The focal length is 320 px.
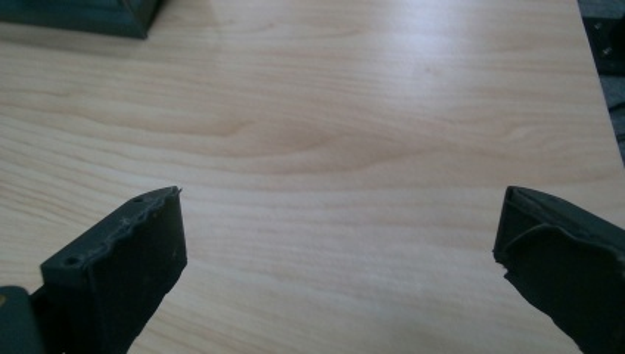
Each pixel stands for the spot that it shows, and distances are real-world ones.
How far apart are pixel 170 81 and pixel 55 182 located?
0.301ft

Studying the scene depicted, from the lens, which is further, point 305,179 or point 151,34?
point 151,34

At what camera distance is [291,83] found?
0.207 meters

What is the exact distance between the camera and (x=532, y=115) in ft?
0.583

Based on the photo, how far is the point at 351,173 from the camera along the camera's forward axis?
0.169 metres

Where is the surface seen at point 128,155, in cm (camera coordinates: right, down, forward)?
(-10.7, -1.3, 18.6)

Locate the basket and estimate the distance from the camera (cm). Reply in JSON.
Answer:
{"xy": [89, 15], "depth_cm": 24.4}

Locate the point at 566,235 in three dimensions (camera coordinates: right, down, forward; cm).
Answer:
(5.3, 1.2, 6.6)

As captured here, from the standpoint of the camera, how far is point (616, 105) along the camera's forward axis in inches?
39.52

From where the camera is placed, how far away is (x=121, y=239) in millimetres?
63

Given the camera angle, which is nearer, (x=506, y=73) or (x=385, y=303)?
(x=385, y=303)

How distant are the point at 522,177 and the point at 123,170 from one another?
21.4 cm

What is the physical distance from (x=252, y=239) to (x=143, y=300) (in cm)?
8.4

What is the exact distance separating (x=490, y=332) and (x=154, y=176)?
0.178 meters

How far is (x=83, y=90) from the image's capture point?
221 mm

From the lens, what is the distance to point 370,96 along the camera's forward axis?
19.5cm

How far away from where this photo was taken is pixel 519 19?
220 mm

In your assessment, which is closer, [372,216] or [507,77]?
[372,216]
